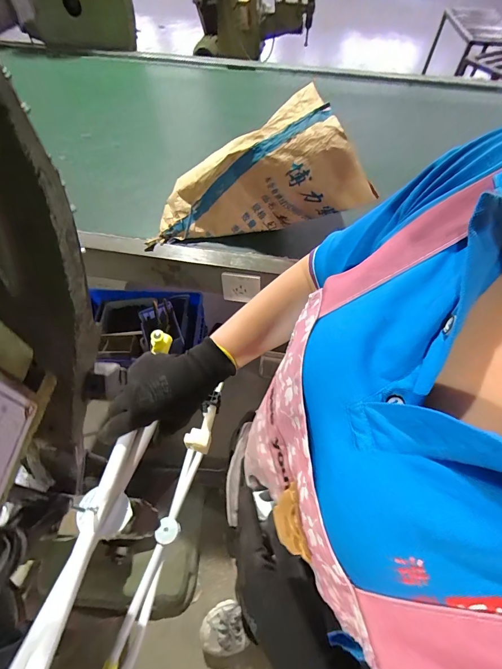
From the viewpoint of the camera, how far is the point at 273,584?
0.276 m

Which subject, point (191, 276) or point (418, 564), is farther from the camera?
point (191, 276)

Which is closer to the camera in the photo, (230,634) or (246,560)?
(246,560)

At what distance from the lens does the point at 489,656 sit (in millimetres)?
137

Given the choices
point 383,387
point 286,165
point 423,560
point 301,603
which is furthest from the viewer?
point 286,165

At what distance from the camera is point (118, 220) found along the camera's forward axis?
0.956 metres

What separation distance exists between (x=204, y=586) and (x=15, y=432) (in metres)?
1.282

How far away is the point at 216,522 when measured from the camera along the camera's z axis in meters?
1.224

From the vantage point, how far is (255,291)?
2.583 feet

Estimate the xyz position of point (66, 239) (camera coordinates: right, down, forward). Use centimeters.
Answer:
(-9.3, -4.8, 16.6)

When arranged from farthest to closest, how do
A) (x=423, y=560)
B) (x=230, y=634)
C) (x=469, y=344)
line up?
(x=230, y=634)
(x=469, y=344)
(x=423, y=560)

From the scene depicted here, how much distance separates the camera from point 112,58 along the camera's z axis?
1513 millimetres

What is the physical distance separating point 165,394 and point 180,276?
483 mm

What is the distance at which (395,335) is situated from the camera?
20.4 cm

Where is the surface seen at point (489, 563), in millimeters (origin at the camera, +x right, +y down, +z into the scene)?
(100, 96, 139)

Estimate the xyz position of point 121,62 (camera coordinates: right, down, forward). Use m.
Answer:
(-0.569, -1.194, 1.454)

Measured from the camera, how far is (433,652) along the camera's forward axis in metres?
0.150

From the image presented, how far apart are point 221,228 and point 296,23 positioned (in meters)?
1.959

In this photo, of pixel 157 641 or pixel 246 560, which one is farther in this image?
pixel 157 641

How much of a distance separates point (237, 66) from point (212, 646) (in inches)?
82.65

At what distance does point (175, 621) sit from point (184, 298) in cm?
119.2

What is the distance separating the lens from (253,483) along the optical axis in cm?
37.5

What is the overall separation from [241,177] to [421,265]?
60.3 centimetres
